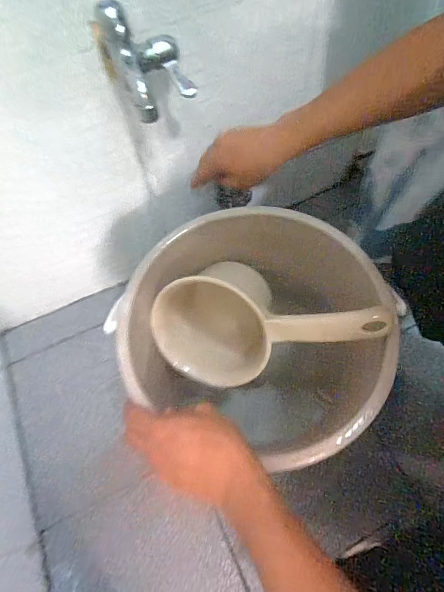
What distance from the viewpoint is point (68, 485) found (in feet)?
1.84

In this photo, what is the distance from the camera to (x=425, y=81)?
34.8 centimetres

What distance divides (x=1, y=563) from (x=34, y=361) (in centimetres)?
30.1

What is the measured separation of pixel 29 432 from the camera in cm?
59.3

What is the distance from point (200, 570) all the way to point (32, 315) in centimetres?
53.7

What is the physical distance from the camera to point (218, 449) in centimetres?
28.6

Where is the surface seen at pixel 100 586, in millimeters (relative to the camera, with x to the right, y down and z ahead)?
(-175, 416, 503)

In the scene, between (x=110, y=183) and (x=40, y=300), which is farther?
(x=40, y=300)

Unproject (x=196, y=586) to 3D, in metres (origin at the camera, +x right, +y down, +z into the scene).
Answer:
(-0.038, 0.422, 0.508)

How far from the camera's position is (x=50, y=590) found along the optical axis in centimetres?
49.9

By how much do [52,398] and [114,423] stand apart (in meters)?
0.12

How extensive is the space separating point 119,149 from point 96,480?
522 mm

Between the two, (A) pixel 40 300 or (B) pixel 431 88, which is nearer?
(B) pixel 431 88

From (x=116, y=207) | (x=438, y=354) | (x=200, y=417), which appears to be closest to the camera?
(x=200, y=417)

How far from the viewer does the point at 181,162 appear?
1.808 feet

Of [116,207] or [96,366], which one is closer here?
[116,207]

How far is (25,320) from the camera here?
697 millimetres

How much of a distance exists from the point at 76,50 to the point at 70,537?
0.66 metres

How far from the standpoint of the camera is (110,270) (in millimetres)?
692

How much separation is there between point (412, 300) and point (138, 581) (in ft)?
1.81

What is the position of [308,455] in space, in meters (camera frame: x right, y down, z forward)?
(0.078, 0.144, 0.312)

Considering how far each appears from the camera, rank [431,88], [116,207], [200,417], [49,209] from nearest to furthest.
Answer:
[200,417], [431,88], [49,209], [116,207]

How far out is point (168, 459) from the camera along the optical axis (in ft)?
0.98
